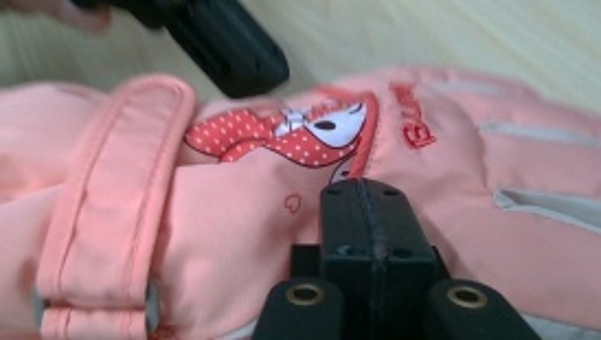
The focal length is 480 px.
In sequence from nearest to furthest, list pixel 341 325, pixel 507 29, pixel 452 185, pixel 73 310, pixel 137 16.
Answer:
pixel 341 325 < pixel 73 310 < pixel 452 185 < pixel 137 16 < pixel 507 29

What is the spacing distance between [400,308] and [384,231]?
0.014 meters

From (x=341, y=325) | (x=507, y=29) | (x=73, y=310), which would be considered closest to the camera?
(x=341, y=325)

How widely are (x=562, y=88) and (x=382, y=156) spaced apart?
143mm

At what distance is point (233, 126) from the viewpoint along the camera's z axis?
0.118 m

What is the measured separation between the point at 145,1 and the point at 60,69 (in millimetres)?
151

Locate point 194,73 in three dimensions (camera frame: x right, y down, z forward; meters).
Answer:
(-0.056, -0.051, 0.255)

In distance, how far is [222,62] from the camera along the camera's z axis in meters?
0.170

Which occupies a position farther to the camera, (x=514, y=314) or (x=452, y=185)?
(x=452, y=185)

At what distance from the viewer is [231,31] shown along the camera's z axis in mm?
166

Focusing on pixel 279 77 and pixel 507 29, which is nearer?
pixel 279 77

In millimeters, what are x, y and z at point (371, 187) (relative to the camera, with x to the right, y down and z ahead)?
(16, 4, 104)

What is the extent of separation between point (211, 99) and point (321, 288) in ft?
0.610

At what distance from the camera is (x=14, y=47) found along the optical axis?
0.297 m

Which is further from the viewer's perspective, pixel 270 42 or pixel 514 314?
pixel 270 42

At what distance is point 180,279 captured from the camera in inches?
3.65

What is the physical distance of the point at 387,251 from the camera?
0.252 ft

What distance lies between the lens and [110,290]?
3.44 inches

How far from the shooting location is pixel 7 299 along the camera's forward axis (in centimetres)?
8.9

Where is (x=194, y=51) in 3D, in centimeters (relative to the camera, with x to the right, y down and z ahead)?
(-3.8, -4.2, 17.2)

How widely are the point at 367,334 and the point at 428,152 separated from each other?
0.053 m

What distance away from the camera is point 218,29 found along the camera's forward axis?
0.165 m

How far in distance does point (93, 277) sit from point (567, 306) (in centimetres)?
8.9
